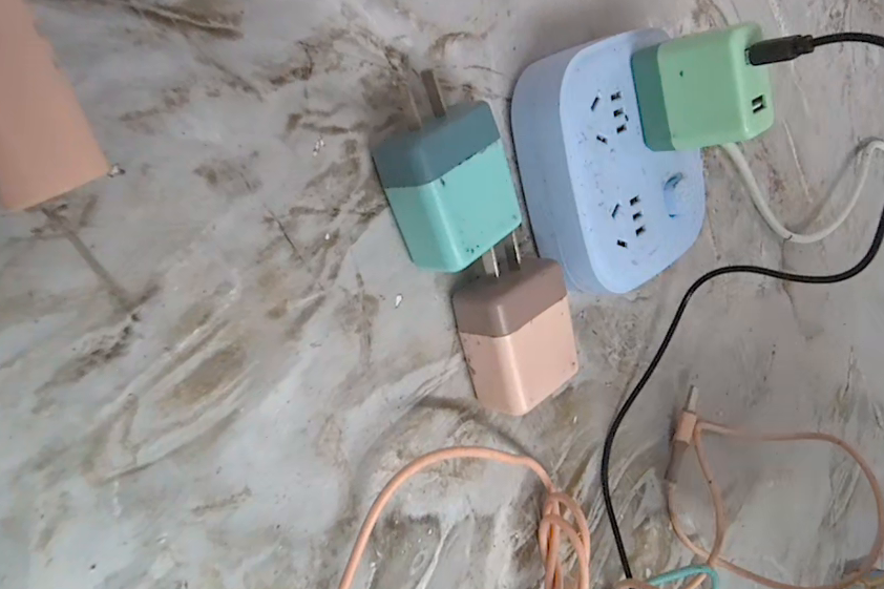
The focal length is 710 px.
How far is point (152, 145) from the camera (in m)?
0.20
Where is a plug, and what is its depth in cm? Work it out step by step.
Position in the image: (510, 312)
Endpoints: (503, 274), (535, 407)
Apparent size = sqrt((535 - 503)**2 + (407 - 274)**2) = 137 px
Real size ~ 4.9 cm
Distance from the camera = focal length * real size / apparent size = 710 * 4.9 / 137 = 25.4 cm
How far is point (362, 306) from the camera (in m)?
0.24
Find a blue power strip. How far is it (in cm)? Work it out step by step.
Position in the image: (616, 197)
Endpoints: (579, 47), (640, 284)
Apparent size = sqrt((640 - 579)**2 + (284 - 47)**2) = 245 px
Real size ~ 9.7 cm
Distance from the camera = focal length * real size / apparent size = 710 * 9.7 / 245 = 28.1 cm
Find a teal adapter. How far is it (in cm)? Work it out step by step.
Position in the image: (441, 167)
Endpoints: (427, 125), (479, 257)
Apparent size = sqrt((479 - 427)**2 + (257 - 125)**2) = 142 px
Real size ~ 4.6 cm
Distance from the camera = focal length * real size / apparent size = 710 * 4.6 / 142 = 23.0 cm
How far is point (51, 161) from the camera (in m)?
0.16
